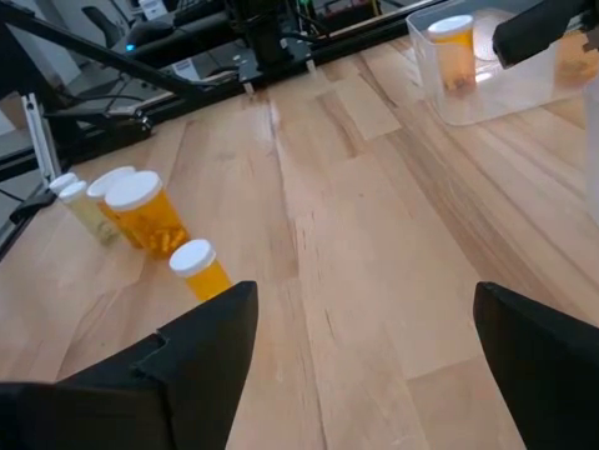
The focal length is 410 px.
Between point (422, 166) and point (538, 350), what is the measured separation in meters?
0.288

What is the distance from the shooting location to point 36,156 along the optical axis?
2.096 feet

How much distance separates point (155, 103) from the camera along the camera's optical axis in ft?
2.320

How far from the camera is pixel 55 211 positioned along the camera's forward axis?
1.789 ft

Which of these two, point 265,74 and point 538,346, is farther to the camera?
point 265,74

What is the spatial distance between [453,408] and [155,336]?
161 millimetres

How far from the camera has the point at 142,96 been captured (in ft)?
2.381

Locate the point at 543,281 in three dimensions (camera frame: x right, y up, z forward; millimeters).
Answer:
(138, -32, 218)

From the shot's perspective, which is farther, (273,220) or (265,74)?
(265,74)

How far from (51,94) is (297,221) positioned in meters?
0.516

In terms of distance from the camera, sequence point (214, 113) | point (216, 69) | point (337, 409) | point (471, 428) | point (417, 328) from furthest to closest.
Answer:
point (216, 69) > point (214, 113) > point (417, 328) > point (337, 409) > point (471, 428)

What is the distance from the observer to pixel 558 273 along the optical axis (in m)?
0.219

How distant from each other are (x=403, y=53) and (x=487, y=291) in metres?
0.573

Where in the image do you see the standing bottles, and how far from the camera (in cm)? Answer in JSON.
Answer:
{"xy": [141, 214], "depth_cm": 34.4}

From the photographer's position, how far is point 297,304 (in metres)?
0.272

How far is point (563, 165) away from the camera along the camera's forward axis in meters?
0.286

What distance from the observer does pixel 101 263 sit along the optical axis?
0.401 meters

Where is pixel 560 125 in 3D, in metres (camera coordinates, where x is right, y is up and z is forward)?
(0.221, 0.084, 0.324)
